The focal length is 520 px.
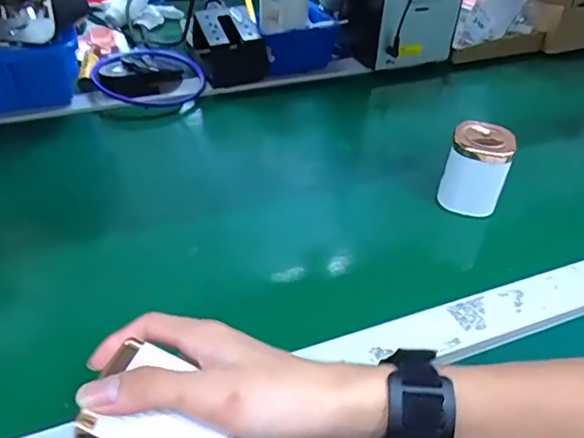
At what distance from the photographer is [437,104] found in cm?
76.6

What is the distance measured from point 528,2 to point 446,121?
0.651 feet

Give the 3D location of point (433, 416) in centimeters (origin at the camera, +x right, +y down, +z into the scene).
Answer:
(7.2, 10.0, 26.6)

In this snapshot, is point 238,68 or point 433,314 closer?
point 433,314

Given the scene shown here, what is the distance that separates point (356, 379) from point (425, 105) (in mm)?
574

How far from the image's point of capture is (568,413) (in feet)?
0.913

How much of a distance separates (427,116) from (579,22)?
26.1 cm

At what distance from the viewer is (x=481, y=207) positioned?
49.2cm

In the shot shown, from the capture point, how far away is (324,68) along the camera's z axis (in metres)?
0.732

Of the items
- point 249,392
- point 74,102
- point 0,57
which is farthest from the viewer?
point 74,102

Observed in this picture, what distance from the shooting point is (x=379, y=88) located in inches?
29.36

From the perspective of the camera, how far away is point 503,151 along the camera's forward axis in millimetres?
463

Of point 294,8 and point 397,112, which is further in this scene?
point 397,112

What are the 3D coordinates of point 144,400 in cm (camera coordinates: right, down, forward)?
(-6.9, 8.5, 24.6)

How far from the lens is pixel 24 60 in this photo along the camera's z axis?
56.6 centimetres

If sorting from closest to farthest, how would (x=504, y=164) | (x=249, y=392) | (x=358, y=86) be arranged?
(x=249, y=392) < (x=504, y=164) < (x=358, y=86)

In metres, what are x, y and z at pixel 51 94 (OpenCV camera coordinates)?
(-0.279, -0.145, 0.607)

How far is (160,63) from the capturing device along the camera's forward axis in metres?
0.716

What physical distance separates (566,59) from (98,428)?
31.60 inches

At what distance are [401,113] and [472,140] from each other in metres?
0.301

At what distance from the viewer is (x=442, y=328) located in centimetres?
39.0

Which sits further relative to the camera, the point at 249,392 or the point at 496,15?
the point at 496,15

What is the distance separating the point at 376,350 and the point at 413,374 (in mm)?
101
